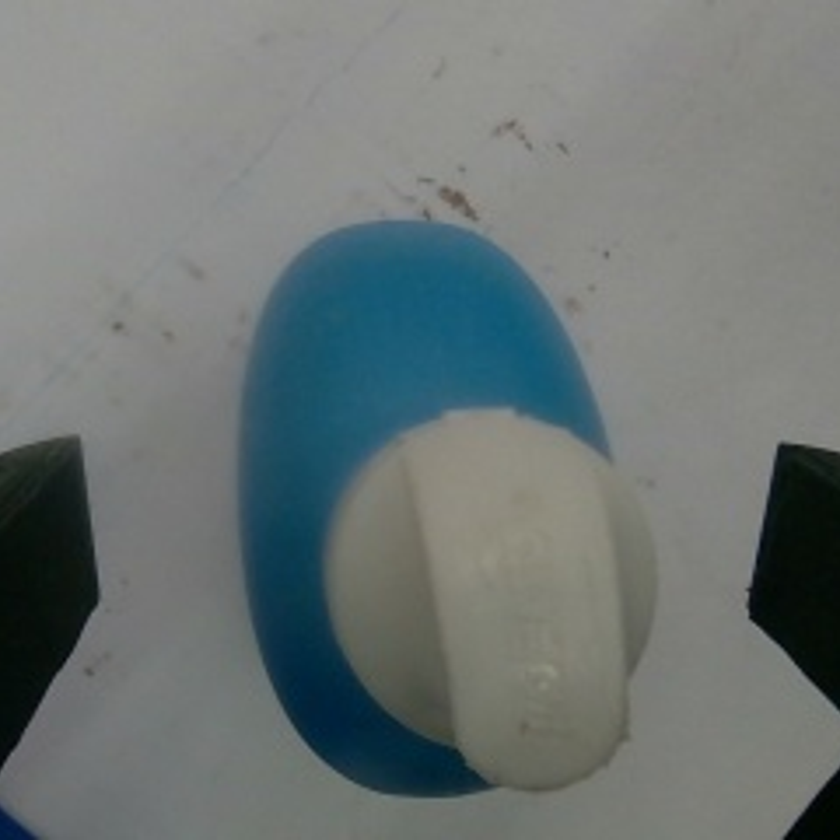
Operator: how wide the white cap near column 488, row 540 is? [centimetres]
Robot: Roughly 3.0 cm.
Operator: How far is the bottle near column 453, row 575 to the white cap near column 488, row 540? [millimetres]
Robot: About 4 mm apart.
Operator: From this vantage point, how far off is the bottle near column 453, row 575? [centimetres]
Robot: Depth: 6.5 cm.
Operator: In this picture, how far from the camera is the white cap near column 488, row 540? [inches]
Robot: The depth is 2.6 in.
